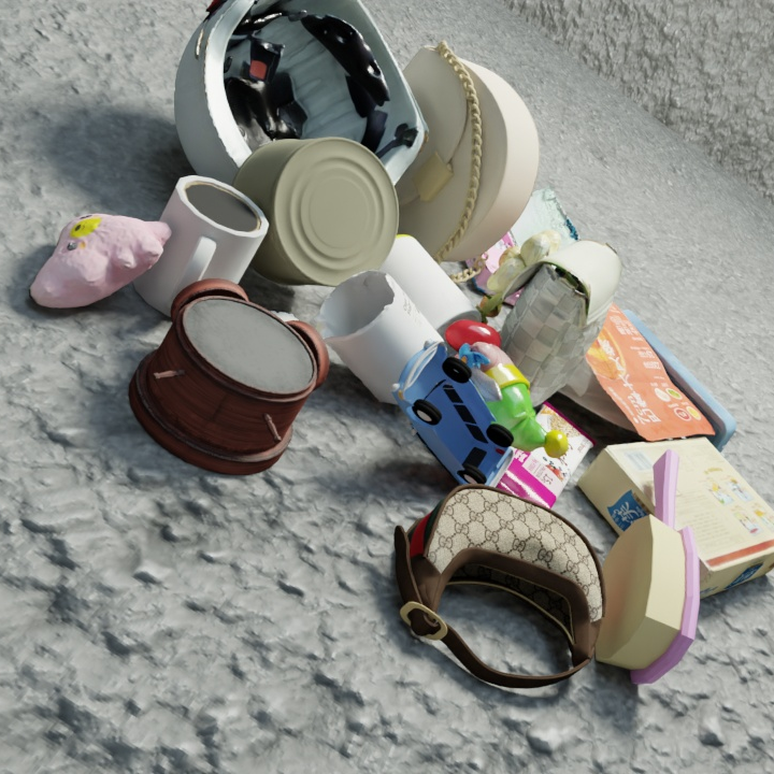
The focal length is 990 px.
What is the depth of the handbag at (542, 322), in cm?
95.8
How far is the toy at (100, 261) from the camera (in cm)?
71.5
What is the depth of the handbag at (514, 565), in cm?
70.5
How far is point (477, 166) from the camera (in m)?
1.032
